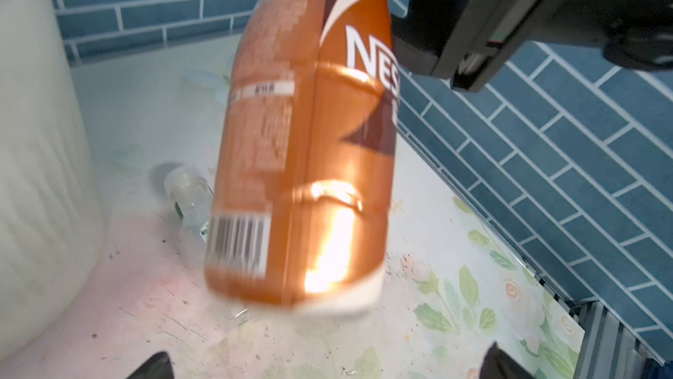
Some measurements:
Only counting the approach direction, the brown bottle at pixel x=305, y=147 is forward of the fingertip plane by 21 millimeters.
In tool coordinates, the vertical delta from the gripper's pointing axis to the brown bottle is 56 millimeters up.
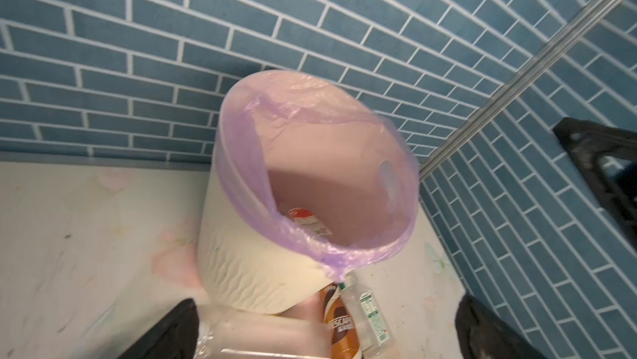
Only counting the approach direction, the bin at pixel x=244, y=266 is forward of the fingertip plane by 157 millimeters.
